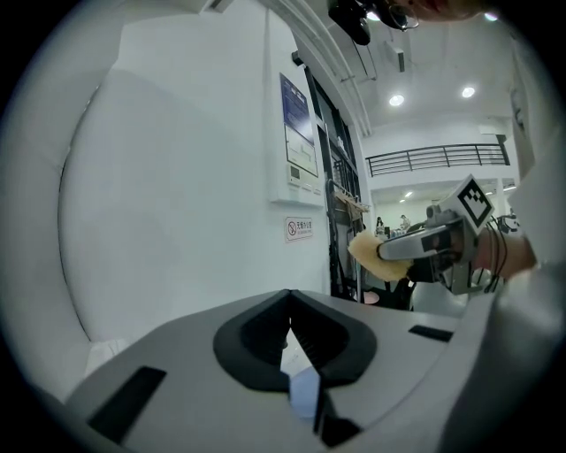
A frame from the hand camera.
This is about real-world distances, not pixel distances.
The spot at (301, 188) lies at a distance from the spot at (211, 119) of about 0.440 metres.
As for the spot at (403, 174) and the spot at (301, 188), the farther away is the spot at (403, 174).
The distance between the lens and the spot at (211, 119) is 0.309 metres.
